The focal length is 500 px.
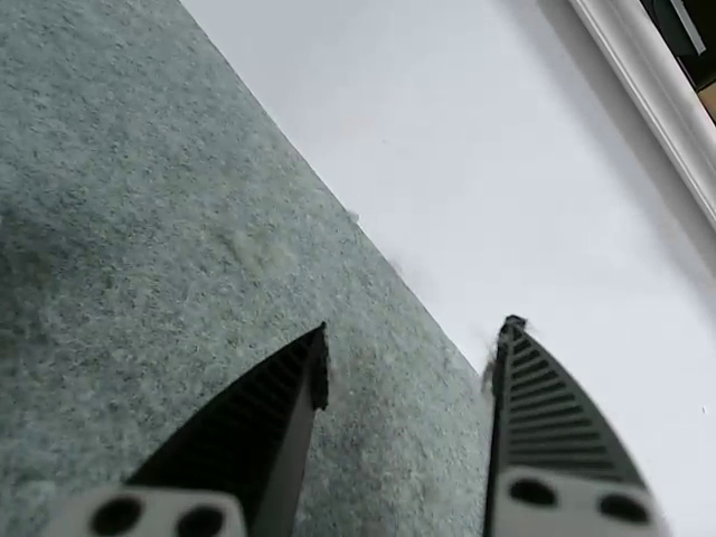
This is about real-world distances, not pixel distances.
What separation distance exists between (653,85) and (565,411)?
34.4 cm

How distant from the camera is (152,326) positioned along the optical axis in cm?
23.1

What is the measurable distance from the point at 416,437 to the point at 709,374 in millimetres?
291

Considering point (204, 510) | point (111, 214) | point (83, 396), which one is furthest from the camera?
point (111, 214)

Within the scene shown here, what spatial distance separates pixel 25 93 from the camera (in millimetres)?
244

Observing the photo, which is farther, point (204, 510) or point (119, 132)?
point (119, 132)

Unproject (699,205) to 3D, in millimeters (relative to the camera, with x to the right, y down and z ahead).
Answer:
(261, -49, 387)

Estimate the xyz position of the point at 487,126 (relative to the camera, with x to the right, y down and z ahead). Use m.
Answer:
(0.104, -0.114, 0.407)

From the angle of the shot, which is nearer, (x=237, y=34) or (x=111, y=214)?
(x=111, y=214)

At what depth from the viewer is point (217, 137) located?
0.36 meters

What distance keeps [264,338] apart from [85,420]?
0.11 meters

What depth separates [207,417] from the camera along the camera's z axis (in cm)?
9.7

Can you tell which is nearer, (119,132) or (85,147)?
(85,147)

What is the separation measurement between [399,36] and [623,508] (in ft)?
1.27

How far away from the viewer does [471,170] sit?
0.42 m

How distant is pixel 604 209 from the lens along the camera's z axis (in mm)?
413

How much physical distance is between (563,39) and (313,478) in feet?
1.13

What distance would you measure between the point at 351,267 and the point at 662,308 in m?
0.27

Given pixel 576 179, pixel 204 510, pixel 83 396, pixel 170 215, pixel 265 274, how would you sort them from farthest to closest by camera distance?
1. pixel 576 179
2. pixel 265 274
3. pixel 170 215
4. pixel 83 396
5. pixel 204 510

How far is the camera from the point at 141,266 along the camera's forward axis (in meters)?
0.24

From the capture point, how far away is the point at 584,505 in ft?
0.25

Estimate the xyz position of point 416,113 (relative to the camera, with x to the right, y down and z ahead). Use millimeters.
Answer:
(49, -128, 416)

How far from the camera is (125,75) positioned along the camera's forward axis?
0.32 meters
